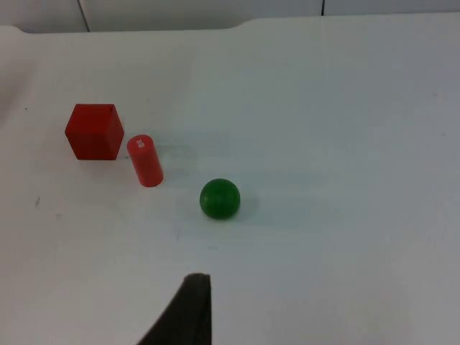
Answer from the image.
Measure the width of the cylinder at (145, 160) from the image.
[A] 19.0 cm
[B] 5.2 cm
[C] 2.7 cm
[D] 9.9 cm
C
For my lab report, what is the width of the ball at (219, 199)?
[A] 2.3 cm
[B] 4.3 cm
B
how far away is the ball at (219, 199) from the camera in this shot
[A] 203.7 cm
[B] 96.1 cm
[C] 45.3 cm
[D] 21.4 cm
C
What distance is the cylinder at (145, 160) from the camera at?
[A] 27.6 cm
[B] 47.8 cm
B
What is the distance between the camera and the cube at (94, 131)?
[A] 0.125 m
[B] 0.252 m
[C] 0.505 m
C
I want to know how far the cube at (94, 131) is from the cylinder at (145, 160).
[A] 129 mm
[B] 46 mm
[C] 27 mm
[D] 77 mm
D
